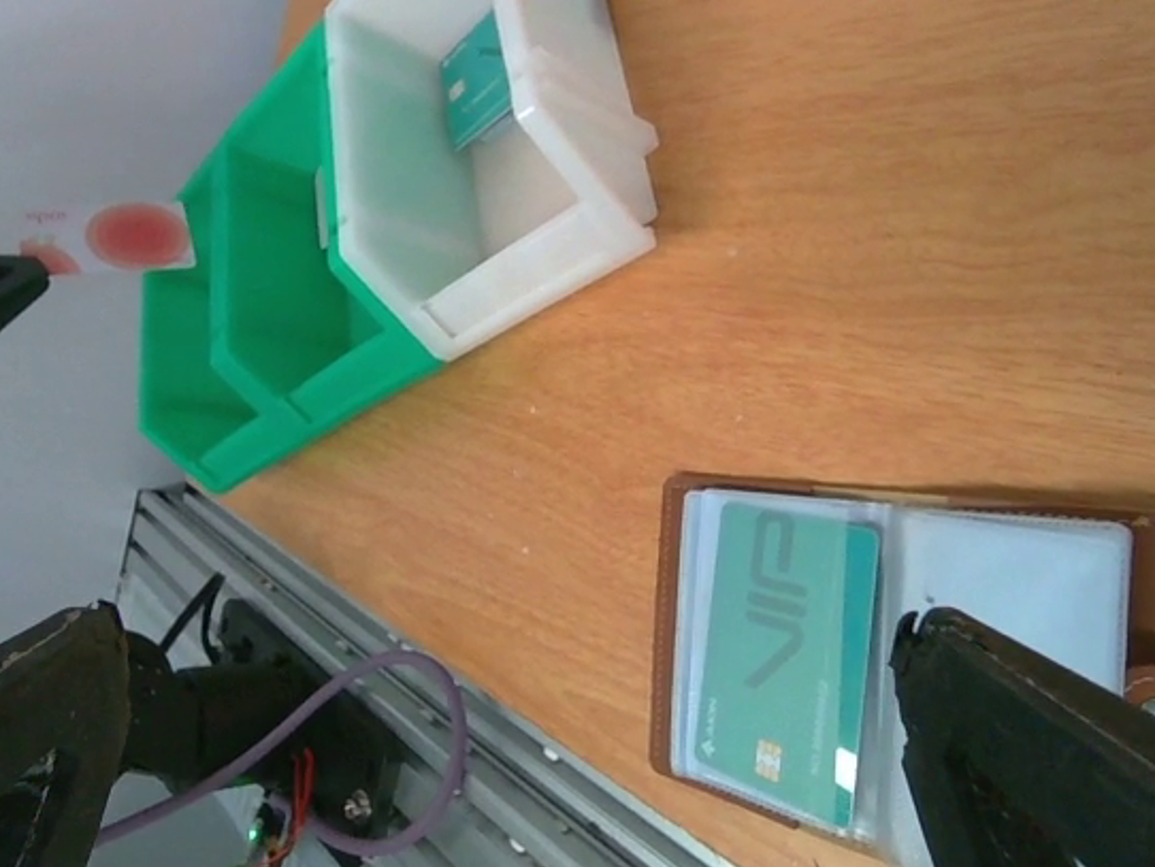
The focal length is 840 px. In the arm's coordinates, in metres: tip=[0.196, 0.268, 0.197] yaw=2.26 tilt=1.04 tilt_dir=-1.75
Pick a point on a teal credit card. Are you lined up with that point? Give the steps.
Teal credit card: at (791, 618)
Spot straight below the gripper: (1019, 618)
Offset right in the picture ≈ -0.067 m
Offset up in the picture ≈ -0.002 m
Picture right, in the arm's axes = (cos(yaw), sin(yaw)) = (cos(2.26), sin(2.26)) = (-0.636, 0.772)
Picture up, in the arm's axes = (-sin(yaw), cos(yaw)) = (-0.772, -0.636)
Move = offset right · picture right + offset up · picture up = -0.067 · (-0.636, 0.772) + (-0.002) · (-0.772, -0.636) = (0.044, -0.050) m
Target = tip + move = (0.196, 0.268) + (0.044, -0.050) = (0.240, 0.218) m
Length of the move = √(0.044² + (-0.050)²) = 0.067 m
Lined up (within 0.02 m)? 0.067 ≥ 0.02, so no
